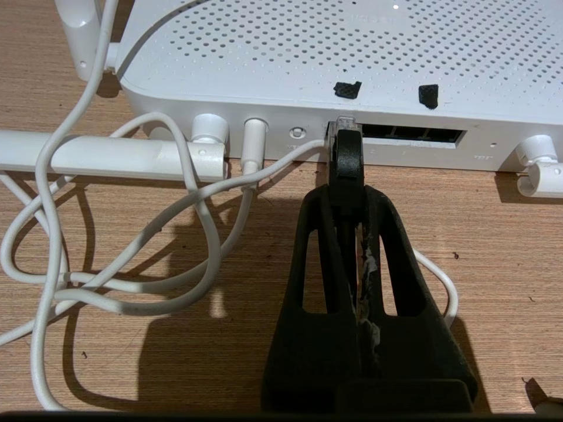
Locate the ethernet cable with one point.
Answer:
[313, 147]

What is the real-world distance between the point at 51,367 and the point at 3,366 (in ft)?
0.047

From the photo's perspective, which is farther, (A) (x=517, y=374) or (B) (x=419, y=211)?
(B) (x=419, y=211)

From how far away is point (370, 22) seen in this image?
0.153 metres

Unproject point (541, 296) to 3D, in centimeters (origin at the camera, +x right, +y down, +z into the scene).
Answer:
(9.8, 3.2, 13.5)

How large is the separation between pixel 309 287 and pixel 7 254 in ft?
0.340

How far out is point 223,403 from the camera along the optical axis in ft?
0.384

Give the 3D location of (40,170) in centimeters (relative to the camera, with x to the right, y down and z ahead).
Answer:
(-7.4, -1.2, 12.4)

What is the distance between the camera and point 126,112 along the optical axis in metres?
0.175

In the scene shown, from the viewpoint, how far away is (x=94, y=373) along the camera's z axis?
0.121 m

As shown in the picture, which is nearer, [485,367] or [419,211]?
[485,367]

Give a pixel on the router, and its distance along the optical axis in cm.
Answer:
(371,64), 14.2 cm

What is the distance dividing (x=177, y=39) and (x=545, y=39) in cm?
15.1

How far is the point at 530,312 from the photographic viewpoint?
132 millimetres

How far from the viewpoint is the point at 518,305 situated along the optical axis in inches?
5.26

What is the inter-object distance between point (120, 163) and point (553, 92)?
0.161 meters

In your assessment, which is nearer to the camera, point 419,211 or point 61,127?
point 61,127

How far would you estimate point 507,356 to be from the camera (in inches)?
4.91

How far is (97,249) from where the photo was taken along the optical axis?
14.1 cm
